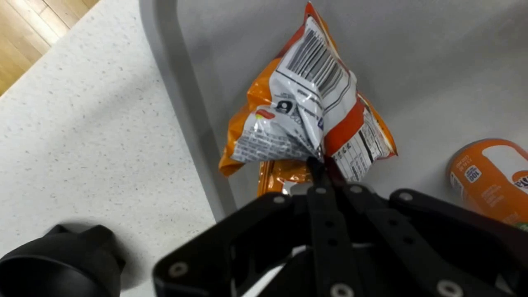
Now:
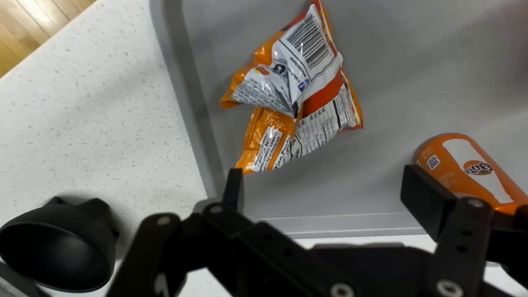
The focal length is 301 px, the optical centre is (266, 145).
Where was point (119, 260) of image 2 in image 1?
[128, 290]
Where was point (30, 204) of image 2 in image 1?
[32, 233]
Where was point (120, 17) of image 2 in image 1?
[112, 30]
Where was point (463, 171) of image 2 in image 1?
[512, 185]
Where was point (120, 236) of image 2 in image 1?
[126, 265]
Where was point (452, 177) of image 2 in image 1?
[499, 192]
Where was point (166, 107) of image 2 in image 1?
[167, 125]
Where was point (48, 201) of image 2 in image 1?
[50, 229]
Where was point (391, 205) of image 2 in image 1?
hidden
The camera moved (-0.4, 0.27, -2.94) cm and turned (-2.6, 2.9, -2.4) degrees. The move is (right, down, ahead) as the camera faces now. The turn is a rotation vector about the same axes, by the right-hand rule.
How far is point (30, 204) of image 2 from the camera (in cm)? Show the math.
Match in image 1: (32, 233)
Lens distortion: small
Without the rotation = (32, 233) rotated by (2.6, -2.9, 2.4) degrees = (6, 211)
Parallax in x = 6 - 30 = -24 px
Pixels from centre = 6 - 266 = -260 px
Depth = (focal length * move right - pixels from centre * move ahead) / parallax = (301 * (-0.4) - (-260) * (-2.94)) / (-24) = (-120.4 - 764.4) / (-24) = -884.8 / (-24) = 36.9 cm
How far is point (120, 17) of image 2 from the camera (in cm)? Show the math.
Match in image 1: (112, 30)
Lens distortion: small
Without the rotation = (112, 30) rotated by (2.6, -2.9, 2.4) degrees = (95, 4)
Parallax in x = 95 - 120 = -25 px
Pixels from centre = 95 - 266 = -171 px
Depth = (focal length * move right - pixels from centre * move ahead) / parallax = (301 * (-0.4) - (-171) * (-2.94)) / (-25) = (-120.4 - 502.74) / (-25) = -623.14 / (-25) = 24.9 cm
